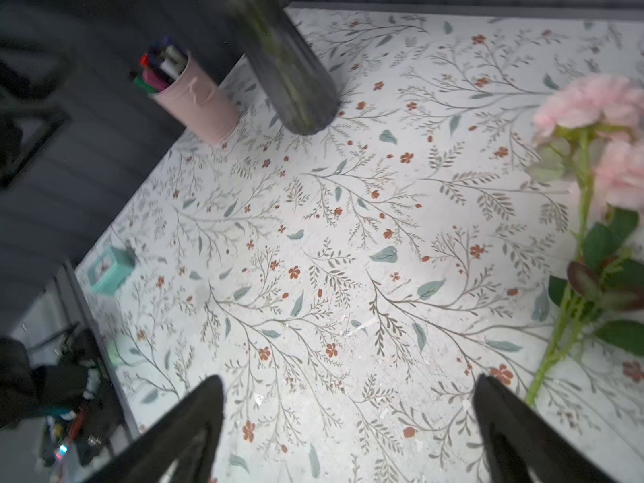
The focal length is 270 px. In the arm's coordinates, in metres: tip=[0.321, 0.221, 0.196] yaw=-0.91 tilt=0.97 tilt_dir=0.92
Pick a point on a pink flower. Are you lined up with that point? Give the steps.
Pink flower: at (603, 98)
Going straight down, the gripper lands at: (425, 385)
Gap right in the picture: about 0.169 m
Gap up in the picture: about 0.190 m
Picture right, in the arm's axes = (cos(yaw), sin(yaw)) = (cos(-0.91), sin(-0.91)) = (0.614, -0.790)
Picture up, in the arm's axes = (-sin(yaw), cos(yaw)) = (0.790, 0.614)
Move = gap right * picture right + gap up * picture up = 0.169 * (0.614, -0.790) + 0.190 * (0.790, 0.614) = (0.254, -0.017) m
Target = tip + move = (0.321, 0.221) + (0.254, -0.017) = (0.575, 0.204) m
Distance to move = sqrt(0.254^2 + (-0.017)^2) = 0.255 m
Lined up (within 0.02 m)? 0.255 >= 0.02, so no
